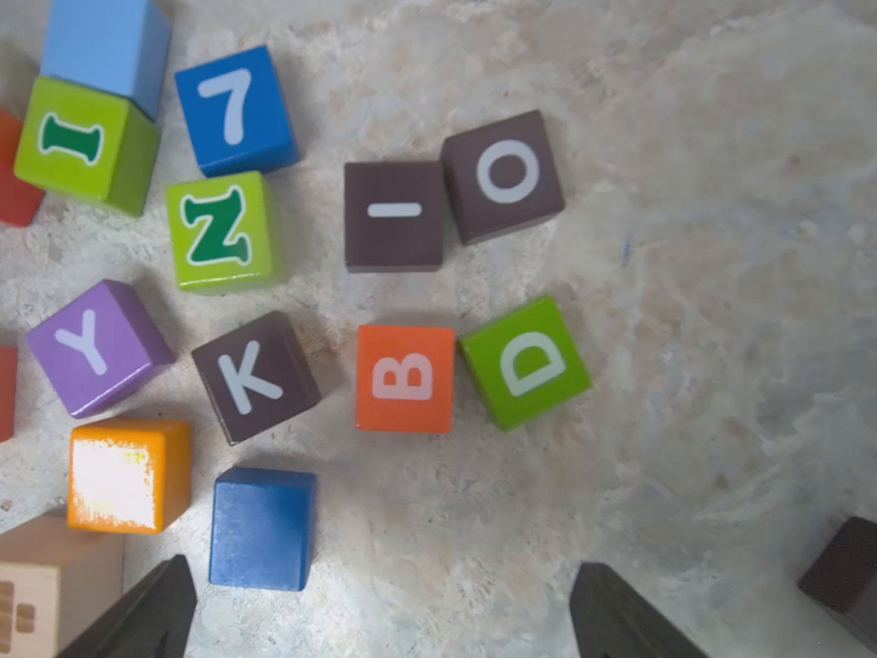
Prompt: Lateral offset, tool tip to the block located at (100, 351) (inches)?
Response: left by 3.4in

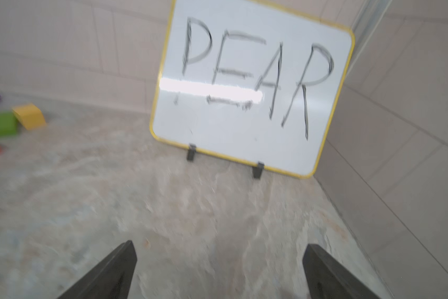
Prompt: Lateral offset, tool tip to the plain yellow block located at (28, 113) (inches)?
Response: left by 13.9in

